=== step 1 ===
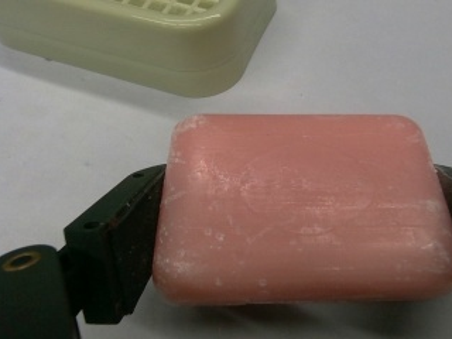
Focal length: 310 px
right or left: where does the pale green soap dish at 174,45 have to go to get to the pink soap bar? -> right
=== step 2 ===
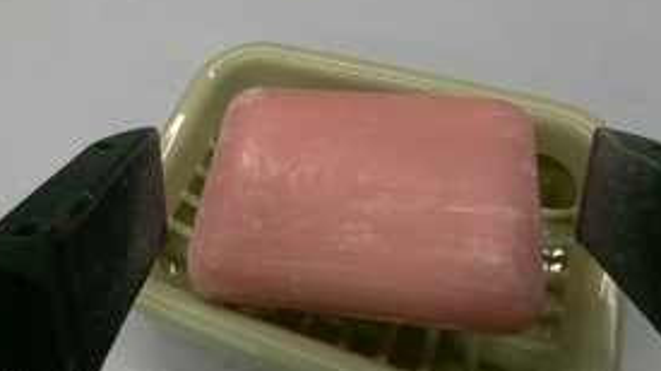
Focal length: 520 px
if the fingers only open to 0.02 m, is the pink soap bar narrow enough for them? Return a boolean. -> False
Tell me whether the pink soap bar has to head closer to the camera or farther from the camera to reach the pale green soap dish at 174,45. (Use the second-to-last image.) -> farther
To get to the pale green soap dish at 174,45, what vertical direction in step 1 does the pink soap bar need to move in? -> up
